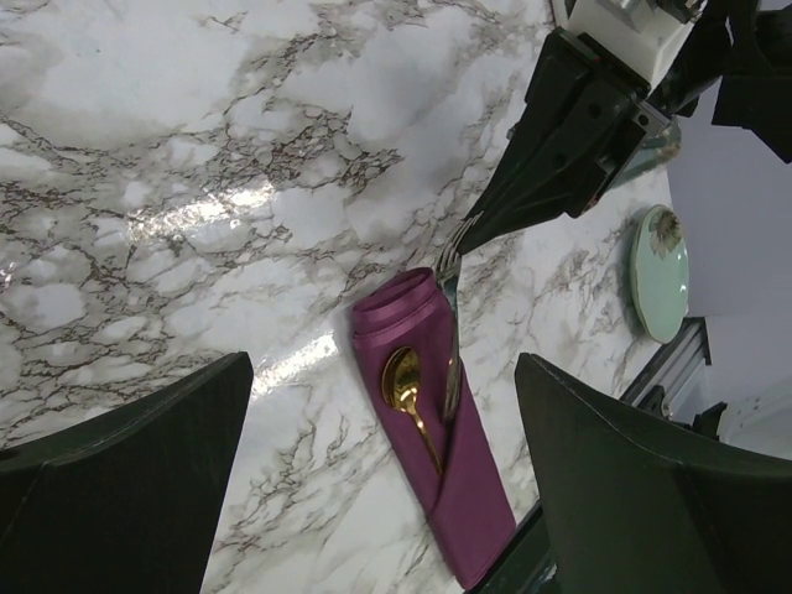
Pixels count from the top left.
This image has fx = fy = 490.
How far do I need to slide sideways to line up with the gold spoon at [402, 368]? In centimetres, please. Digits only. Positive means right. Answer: 0.9
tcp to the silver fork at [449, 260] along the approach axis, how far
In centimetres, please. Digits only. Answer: 14.5
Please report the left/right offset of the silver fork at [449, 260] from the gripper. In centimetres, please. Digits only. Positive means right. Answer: 4.0
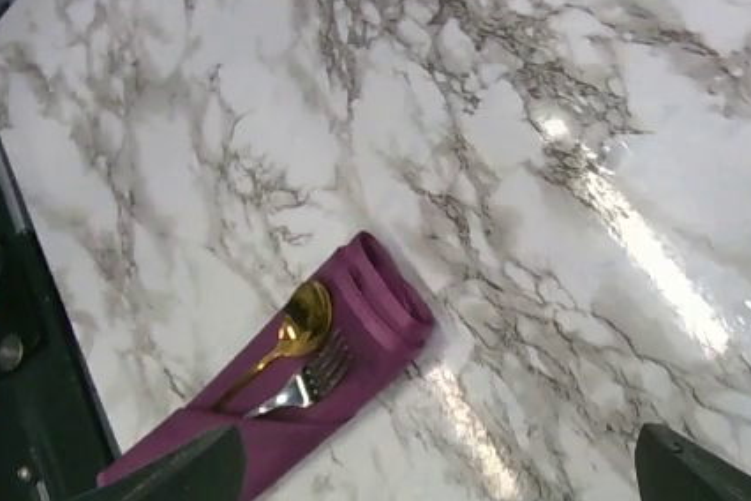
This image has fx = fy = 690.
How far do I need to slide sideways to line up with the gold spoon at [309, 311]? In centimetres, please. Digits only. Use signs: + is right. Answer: -8.6
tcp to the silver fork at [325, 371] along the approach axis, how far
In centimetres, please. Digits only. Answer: 18.1
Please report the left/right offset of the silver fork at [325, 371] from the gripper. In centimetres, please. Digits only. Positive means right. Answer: -7.7
